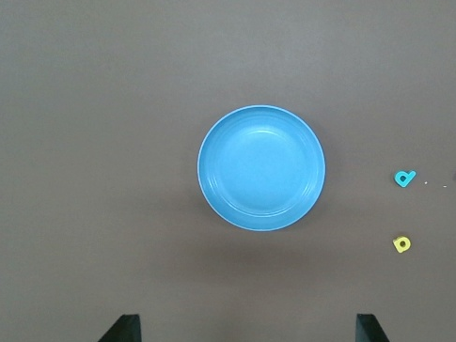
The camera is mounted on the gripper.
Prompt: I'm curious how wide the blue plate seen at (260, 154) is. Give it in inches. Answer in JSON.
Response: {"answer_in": 7.7}

